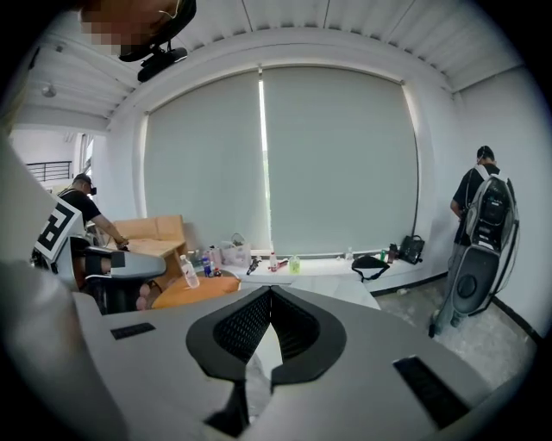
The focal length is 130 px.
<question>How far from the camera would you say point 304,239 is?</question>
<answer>I'd estimate 121.6 centimetres.</answer>
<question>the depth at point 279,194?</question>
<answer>That's 115.1 centimetres.</answer>
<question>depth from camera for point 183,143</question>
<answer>Close to 109.6 centimetres.</answer>
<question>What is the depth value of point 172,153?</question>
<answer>111.9 centimetres.</answer>
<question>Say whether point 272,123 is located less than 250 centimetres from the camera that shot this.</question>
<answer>yes</answer>
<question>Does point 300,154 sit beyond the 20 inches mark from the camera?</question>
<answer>yes</answer>
